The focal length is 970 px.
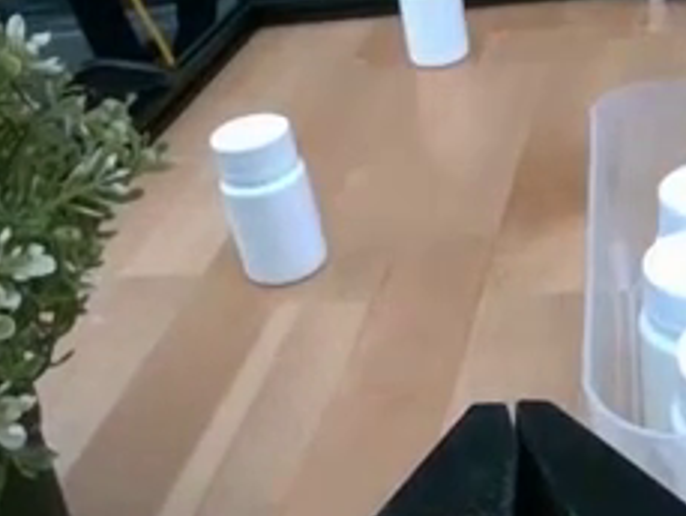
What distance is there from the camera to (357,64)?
690 millimetres

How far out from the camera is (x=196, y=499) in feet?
1.16

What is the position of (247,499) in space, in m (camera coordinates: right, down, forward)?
(-0.034, 0.086, 0.348)

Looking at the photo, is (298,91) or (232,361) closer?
(232,361)

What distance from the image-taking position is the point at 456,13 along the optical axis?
2.126 ft

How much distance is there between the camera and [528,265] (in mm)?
436

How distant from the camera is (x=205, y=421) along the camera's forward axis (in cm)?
39.2

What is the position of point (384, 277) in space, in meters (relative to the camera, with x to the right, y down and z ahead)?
(0.020, 0.009, 0.452)

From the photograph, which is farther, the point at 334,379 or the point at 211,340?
the point at 211,340

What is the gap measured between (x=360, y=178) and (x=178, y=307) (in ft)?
0.43

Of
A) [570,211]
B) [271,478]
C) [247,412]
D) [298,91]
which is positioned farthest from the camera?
[298,91]

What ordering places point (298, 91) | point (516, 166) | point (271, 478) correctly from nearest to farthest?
point (271, 478)
point (516, 166)
point (298, 91)

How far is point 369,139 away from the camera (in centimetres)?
58.3

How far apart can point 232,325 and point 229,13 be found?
414 millimetres

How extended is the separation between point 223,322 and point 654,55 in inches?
13.15

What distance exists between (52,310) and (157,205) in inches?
12.95

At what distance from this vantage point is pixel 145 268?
50.8cm

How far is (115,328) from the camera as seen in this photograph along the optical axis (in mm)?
466

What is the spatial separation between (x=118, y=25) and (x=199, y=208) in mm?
2188

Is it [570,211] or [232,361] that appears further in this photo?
[570,211]

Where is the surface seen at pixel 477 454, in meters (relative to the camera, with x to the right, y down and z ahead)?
(0.012, 0.018, 0.088)

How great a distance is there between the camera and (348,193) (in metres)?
0.53

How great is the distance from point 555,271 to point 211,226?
0.20 m
